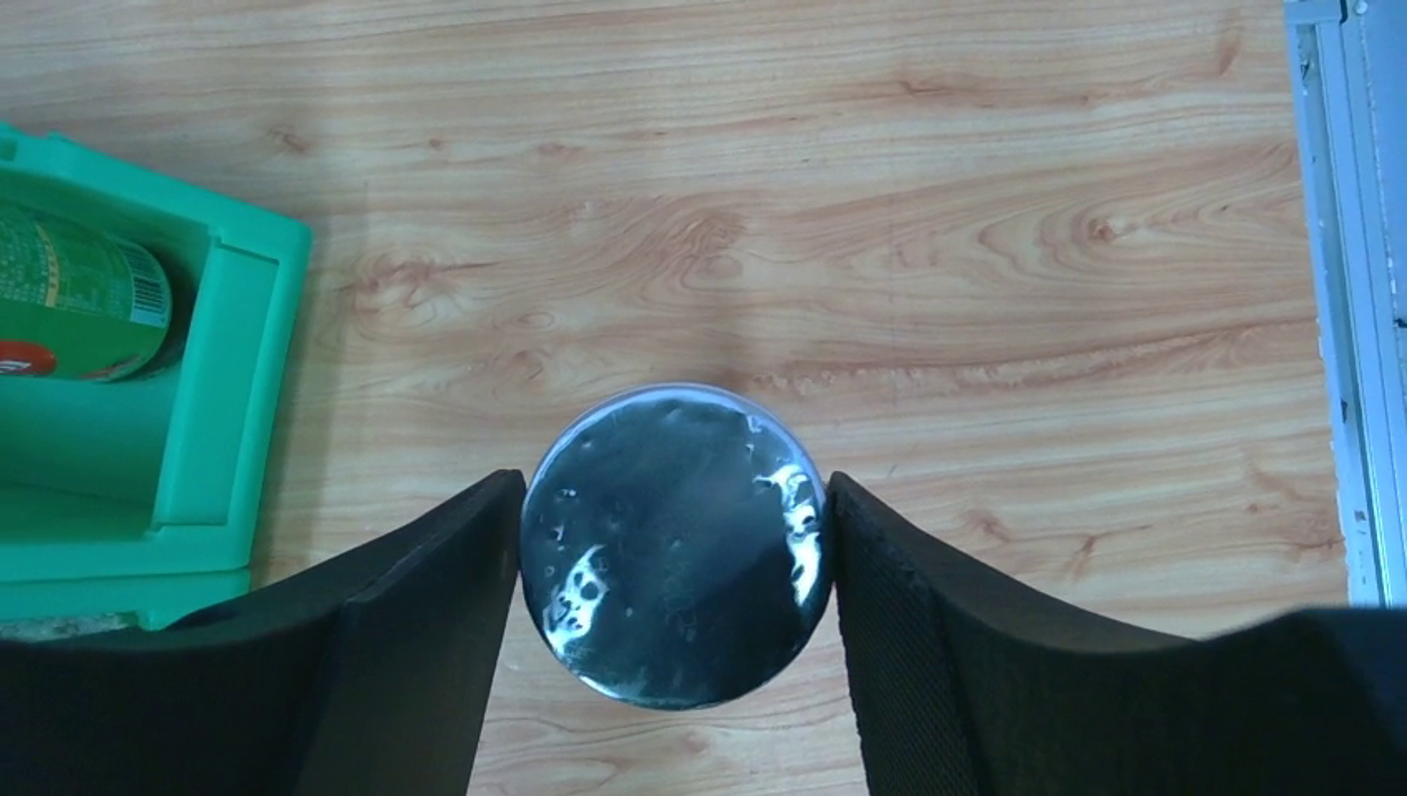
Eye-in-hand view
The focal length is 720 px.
width of the silver-lidded jar in scene: 54 millimeters
the silver-lidded jar observed depth: 124 millimeters
